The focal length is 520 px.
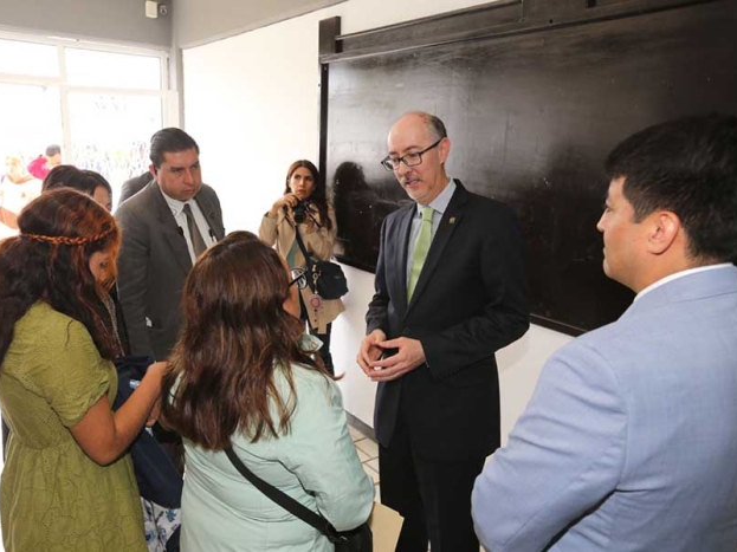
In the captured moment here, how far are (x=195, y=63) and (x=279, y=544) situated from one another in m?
5.18

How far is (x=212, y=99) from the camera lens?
16.3 ft

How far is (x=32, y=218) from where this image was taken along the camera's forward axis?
1.23 m

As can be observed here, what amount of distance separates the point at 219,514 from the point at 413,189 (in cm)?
113

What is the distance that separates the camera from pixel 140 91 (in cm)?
555

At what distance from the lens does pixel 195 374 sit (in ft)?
3.36

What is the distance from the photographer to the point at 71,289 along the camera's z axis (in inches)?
47.2

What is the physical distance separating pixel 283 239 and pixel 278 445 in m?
2.43

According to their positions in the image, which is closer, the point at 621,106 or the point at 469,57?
the point at 621,106

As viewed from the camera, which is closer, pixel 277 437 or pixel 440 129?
pixel 277 437

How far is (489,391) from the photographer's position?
66.7 inches

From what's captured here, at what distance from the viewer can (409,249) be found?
181 cm

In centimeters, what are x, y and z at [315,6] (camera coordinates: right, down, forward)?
(-34, -174, 336)

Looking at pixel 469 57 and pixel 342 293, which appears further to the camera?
pixel 342 293

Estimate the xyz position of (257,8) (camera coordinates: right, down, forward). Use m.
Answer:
(-0.86, -2.07, 4.03)

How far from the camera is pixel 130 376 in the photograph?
4.42 feet

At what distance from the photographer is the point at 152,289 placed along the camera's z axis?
213cm

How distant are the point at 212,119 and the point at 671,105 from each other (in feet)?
13.8

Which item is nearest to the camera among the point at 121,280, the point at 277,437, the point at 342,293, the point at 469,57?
the point at 277,437

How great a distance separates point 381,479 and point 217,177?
12.6 feet

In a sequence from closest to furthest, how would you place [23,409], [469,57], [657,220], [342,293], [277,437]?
1. [657,220]
2. [277,437]
3. [23,409]
4. [469,57]
5. [342,293]

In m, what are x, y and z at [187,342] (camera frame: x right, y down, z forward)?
(-0.37, 0.14, 1.06)

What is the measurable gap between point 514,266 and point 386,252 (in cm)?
49
